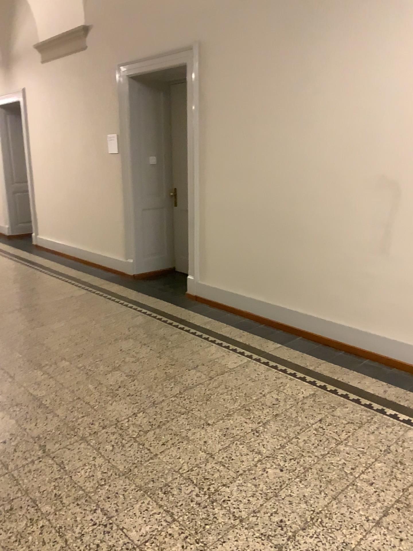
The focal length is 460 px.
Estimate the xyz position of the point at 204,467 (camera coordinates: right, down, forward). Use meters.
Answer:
(-0.01, 0.99, 2.28)

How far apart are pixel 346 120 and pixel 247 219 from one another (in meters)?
1.26

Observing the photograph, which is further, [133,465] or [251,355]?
[251,355]

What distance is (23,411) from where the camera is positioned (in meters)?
2.77

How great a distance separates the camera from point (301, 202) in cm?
375

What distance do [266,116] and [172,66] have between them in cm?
146

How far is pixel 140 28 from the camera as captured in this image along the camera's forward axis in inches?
191

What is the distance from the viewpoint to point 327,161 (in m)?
3.52

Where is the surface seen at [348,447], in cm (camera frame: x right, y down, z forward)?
(76, 95, 242)

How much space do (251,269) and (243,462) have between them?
2.21m

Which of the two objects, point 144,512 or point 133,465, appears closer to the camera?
point 144,512

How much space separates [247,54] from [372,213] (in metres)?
1.78

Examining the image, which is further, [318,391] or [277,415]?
[318,391]

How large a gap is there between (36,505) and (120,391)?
103 cm

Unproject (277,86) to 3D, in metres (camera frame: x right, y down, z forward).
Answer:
(0.59, -1.50, 3.73)

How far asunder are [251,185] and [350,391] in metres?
2.00

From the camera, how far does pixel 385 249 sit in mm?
3297

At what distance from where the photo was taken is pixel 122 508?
2.02 meters

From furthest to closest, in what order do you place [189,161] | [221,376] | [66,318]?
1. [189,161]
2. [66,318]
3. [221,376]

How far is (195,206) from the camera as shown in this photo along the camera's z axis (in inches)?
183

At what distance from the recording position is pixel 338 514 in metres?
1.98

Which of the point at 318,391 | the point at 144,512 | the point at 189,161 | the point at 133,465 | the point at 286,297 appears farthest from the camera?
the point at 189,161

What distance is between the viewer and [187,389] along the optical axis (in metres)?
3.05
